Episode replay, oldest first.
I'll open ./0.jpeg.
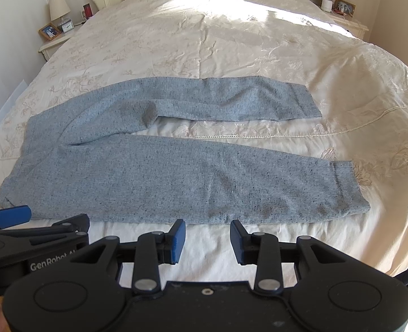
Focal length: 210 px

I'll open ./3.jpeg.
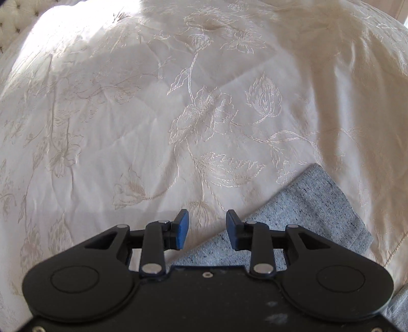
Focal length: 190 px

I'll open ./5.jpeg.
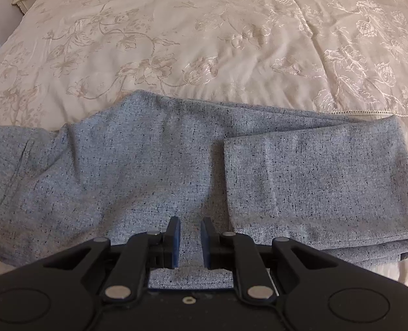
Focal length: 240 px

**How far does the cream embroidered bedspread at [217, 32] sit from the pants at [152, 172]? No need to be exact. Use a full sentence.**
The actual distance between the pants at [152, 172] and the cream embroidered bedspread at [217, 32] is close to 0.27 m.

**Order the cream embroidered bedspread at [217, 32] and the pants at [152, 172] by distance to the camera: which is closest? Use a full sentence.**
Of the cream embroidered bedspread at [217, 32] and the pants at [152, 172], the one in front from the camera's view is the pants.

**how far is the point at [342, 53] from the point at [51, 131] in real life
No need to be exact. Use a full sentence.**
The point at [51, 131] and the point at [342, 53] sit about 0.48 m from each other.

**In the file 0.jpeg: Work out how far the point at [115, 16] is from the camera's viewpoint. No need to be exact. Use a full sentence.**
The point at [115, 16] lies at roughly 1.06 m from the camera.

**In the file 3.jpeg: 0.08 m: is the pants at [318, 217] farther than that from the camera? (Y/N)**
Y.

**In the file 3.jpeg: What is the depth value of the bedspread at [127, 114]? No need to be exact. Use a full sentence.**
Looking through the camera, the bedspread at [127, 114] is about 0.22 m away.

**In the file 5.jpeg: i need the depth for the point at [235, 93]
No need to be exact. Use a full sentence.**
The camera's distance to the point at [235, 93] comes out to 0.31 m.

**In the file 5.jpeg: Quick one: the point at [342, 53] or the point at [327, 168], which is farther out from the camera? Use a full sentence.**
Of the point at [327, 168] and the point at [342, 53], the one with the larger depth is the point at [342, 53].

